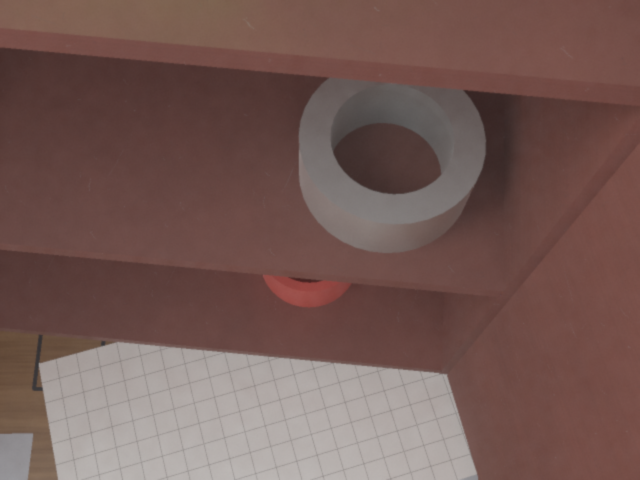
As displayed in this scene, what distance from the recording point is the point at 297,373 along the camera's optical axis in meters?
0.727

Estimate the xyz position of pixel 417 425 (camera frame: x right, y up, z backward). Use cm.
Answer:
(8.8, -16.7, -71.2)

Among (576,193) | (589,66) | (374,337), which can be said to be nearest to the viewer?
(589,66)

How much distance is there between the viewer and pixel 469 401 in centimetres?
66.5

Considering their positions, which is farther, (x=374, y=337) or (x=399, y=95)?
(x=374, y=337)

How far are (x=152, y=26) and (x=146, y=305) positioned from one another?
1.577ft

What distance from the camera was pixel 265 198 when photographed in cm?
51.9

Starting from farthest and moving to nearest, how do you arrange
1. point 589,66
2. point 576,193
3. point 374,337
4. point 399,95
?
1. point 374,337
2. point 399,95
3. point 576,193
4. point 589,66

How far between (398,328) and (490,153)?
24.5cm

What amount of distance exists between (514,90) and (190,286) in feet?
1.644

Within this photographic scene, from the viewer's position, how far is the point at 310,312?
736 millimetres

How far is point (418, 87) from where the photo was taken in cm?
49.7

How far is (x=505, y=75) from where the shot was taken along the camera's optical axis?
282 mm

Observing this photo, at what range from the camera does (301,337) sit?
28.61 inches

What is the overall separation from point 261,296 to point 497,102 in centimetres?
30.0

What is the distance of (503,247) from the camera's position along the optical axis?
20.07 inches

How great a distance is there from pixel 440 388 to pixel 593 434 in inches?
12.08

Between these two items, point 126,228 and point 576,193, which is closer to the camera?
point 576,193

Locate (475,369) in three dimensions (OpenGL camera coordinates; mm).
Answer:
(123, -102, -625)

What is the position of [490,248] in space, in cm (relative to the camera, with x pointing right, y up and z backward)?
(11.0, -0.5, -51.0)

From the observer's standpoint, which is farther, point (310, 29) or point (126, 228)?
point (126, 228)

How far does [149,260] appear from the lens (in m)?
0.508

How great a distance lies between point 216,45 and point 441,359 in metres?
0.497
